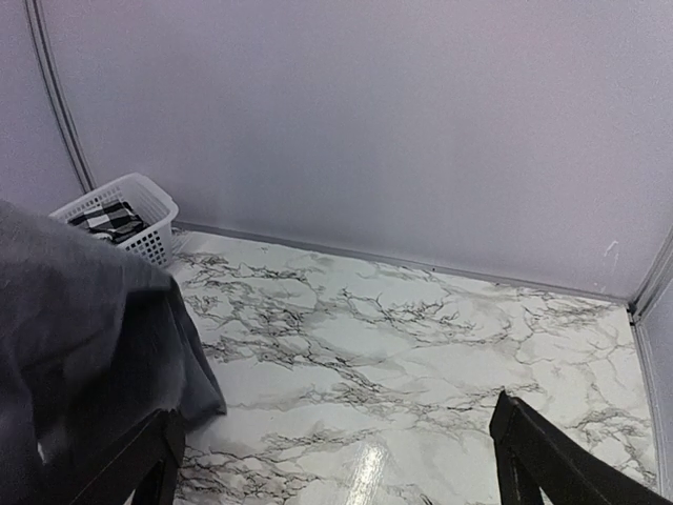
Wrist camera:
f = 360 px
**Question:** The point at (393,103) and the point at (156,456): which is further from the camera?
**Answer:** The point at (393,103)

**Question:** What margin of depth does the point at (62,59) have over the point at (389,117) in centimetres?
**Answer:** ~10.3 centimeters

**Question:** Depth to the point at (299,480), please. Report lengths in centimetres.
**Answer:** ~32.0 centimeters

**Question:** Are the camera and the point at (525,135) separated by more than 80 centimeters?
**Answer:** No

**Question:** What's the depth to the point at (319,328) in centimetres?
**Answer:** ~47.7 centimeters

